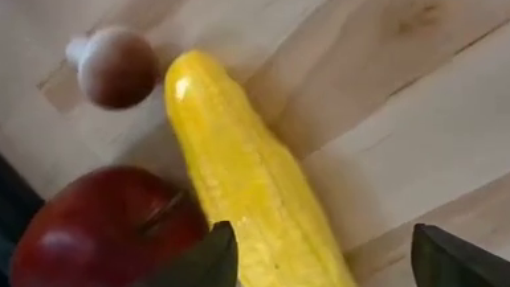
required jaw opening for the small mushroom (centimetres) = 2.8
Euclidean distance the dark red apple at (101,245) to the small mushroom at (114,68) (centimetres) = 6.1
